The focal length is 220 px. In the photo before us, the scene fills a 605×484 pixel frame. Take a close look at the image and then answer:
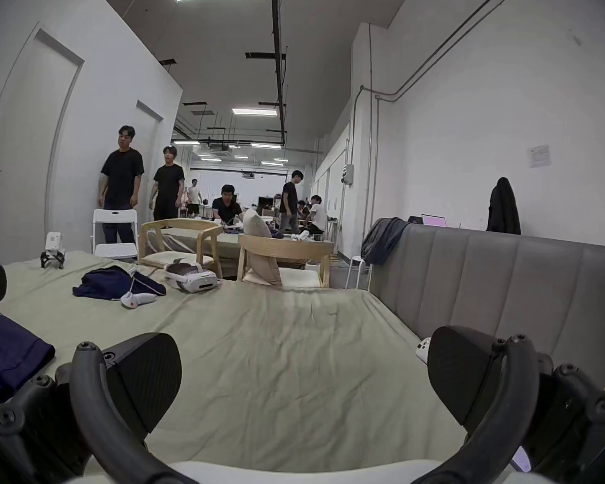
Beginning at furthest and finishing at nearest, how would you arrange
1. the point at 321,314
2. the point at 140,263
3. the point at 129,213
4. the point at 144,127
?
1. the point at 144,127
2. the point at 129,213
3. the point at 140,263
4. the point at 321,314

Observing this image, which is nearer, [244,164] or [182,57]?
[182,57]

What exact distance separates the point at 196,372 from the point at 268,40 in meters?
6.284

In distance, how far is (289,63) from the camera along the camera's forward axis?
479.0 centimetres

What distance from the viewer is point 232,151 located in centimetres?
709.4

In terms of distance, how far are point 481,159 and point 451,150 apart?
0.532m

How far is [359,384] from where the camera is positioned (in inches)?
17.27

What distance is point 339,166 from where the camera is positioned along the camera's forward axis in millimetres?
5234

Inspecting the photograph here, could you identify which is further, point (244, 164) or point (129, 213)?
point (244, 164)

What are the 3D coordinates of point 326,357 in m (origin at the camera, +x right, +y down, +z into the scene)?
(0.064, 0.315, 0.547)

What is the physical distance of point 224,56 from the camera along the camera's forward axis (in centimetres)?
436.1

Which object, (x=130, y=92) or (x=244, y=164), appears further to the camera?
(x=244, y=164)

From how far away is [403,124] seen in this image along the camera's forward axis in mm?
3178

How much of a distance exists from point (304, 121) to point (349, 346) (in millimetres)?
8379

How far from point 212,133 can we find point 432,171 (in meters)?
7.858

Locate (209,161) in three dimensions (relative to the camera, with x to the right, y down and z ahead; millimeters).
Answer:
(-3344, -2838, 7069)

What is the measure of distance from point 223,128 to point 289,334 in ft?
28.192

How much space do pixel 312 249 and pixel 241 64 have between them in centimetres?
651.3

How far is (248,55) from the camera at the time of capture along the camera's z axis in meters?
4.413

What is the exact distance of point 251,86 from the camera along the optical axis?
587.7cm

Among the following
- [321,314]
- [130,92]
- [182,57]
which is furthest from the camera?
[182,57]

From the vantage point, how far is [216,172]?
6960mm

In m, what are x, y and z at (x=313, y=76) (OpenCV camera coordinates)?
(0.317, -4.862, 5.286)
